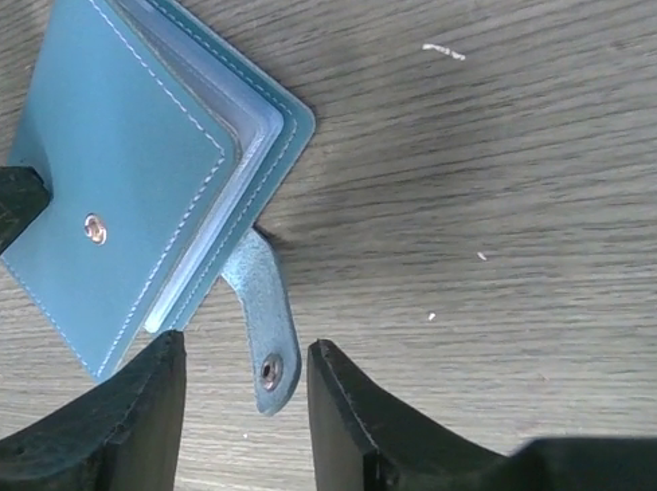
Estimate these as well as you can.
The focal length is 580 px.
Which direction and how far sideways to align the fingertips with the card holder at <164, 136>? Roughly is fine. Tell me briefly. Probably 19 millimetres to the left.
How far ahead along the tool axis is the card holder at <164, 136> from the TCP? Roughly is fine. Tell me briefly. 31 millimetres in the pointing direction.
